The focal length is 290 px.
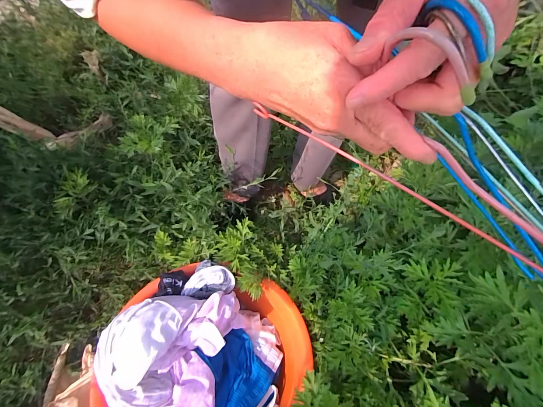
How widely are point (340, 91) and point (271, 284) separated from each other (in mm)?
443

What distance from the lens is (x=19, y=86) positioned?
2.508ft

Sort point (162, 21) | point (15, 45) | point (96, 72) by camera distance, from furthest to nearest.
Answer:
point (15, 45), point (96, 72), point (162, 21)

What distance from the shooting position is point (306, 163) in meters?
0.694

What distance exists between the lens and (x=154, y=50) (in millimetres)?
271

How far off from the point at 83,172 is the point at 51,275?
0.717 feet

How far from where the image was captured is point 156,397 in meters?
0.415

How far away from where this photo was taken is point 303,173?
72.6cm

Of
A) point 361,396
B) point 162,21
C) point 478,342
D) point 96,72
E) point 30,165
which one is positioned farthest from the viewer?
point 96,72

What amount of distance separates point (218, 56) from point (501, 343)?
0.509 meters

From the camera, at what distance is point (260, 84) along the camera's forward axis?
8.71 inches

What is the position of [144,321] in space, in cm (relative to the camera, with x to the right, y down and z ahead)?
(-19.4, 18.1, 43.6)

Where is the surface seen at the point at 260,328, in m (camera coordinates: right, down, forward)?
(-0.023, 0.258, 0.585)

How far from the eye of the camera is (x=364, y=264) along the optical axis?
1.704 feet

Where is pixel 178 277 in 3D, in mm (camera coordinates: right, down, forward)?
(-171, 138, 531)

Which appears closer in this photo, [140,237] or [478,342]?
[478,342]

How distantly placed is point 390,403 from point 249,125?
0.515 meters

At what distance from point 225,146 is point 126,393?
0.453 m

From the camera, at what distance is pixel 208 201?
2.043 feet

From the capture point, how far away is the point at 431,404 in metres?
0.382

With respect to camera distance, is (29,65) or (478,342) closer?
(478,342)

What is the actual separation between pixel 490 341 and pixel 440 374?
0.288 feet

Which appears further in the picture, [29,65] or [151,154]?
[29,65]
